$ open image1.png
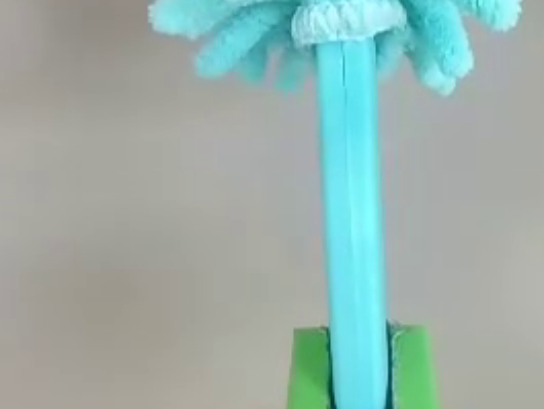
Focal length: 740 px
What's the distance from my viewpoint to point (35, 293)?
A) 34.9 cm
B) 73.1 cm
A)
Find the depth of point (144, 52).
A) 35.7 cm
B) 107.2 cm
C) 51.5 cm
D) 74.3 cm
A)
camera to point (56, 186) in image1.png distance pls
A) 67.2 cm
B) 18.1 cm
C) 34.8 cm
C)
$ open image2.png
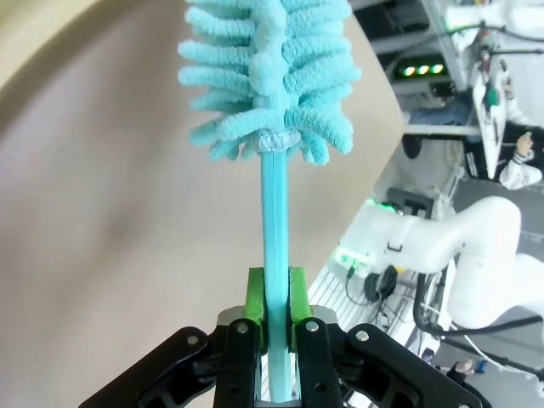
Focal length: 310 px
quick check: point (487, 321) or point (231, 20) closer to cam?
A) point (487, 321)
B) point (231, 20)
B)
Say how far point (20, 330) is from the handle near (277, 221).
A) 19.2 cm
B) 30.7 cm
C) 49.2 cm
B)
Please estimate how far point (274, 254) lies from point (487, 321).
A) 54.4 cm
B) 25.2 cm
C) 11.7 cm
A)
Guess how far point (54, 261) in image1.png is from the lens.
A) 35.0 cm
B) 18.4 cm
A)
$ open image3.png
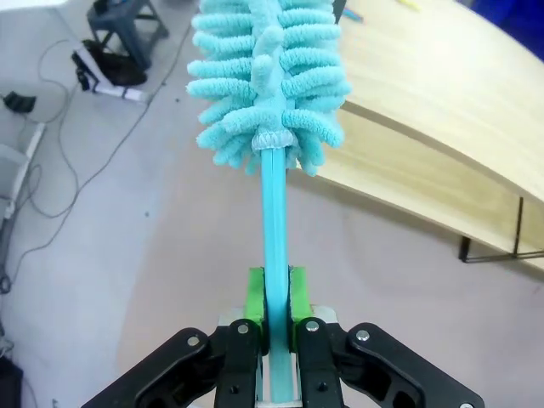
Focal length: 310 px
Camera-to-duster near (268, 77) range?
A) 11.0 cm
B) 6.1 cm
A)
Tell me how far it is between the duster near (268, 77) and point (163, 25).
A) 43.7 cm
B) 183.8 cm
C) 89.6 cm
B)
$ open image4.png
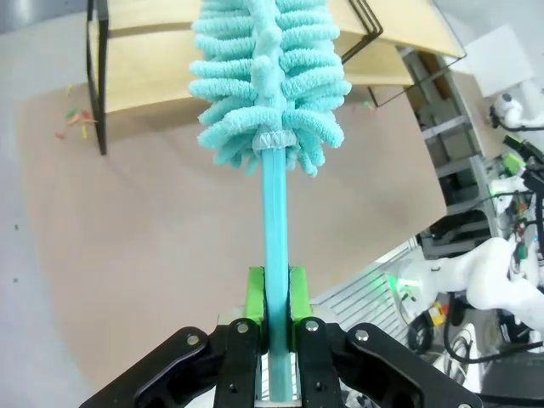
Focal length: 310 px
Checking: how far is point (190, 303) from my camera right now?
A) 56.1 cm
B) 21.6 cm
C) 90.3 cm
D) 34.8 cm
A)
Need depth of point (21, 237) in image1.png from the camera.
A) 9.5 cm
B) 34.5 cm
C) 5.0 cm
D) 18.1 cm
B)
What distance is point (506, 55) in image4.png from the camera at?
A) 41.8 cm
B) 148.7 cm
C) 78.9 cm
B)
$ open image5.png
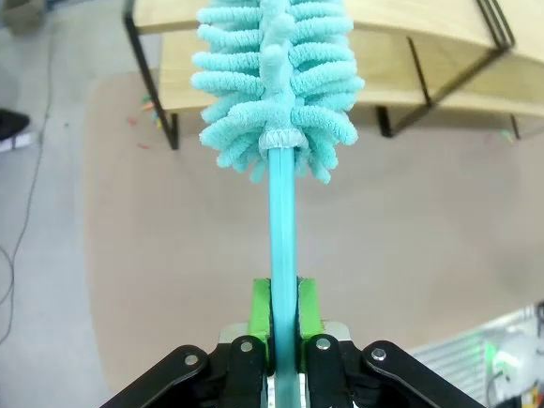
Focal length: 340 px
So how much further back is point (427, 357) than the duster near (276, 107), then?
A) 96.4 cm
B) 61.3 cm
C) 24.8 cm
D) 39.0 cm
B)
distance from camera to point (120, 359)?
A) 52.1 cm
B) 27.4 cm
A)
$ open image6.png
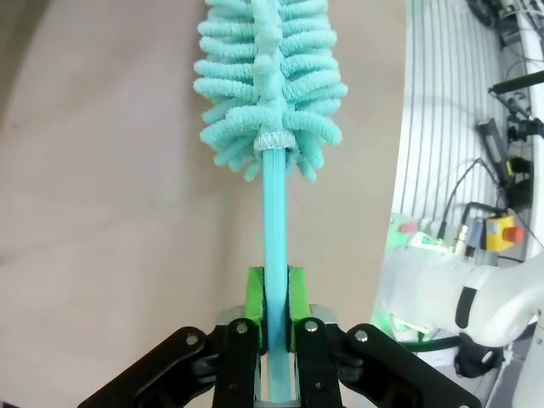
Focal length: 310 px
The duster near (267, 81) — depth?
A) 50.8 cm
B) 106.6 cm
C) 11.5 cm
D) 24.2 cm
C)
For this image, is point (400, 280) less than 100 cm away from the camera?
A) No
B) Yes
B)
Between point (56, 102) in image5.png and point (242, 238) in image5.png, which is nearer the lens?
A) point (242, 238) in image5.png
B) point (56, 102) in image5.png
A)
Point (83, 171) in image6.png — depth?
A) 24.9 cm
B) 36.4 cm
A)
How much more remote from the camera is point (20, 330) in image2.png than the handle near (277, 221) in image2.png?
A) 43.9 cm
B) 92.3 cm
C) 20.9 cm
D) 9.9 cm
D)
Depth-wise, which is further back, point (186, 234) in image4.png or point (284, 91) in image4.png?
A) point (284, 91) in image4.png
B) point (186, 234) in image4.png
B)
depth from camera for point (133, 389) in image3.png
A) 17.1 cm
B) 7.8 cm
B)
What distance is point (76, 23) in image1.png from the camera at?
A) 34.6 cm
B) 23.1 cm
A)
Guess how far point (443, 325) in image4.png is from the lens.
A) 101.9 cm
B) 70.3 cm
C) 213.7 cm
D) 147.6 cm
A)
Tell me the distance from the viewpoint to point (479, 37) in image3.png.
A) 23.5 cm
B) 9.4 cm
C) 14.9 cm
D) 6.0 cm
A)
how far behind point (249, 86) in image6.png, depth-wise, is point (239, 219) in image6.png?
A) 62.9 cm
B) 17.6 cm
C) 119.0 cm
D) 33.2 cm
B)
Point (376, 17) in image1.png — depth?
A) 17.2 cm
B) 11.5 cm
B)
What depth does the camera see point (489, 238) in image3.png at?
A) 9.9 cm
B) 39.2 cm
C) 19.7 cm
B)
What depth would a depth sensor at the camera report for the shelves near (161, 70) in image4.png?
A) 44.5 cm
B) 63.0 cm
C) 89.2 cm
A)
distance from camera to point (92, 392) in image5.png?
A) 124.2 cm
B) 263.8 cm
A)
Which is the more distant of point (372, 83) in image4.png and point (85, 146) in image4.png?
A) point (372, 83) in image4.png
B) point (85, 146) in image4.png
A)
